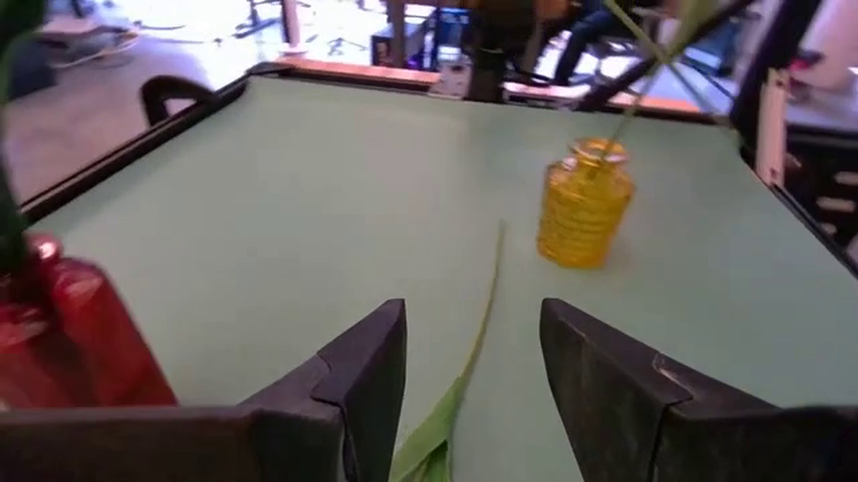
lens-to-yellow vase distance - 0.339 metres
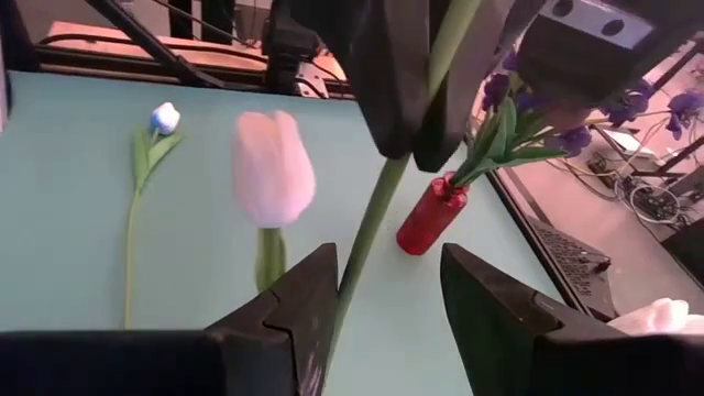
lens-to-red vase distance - 0.464 metres
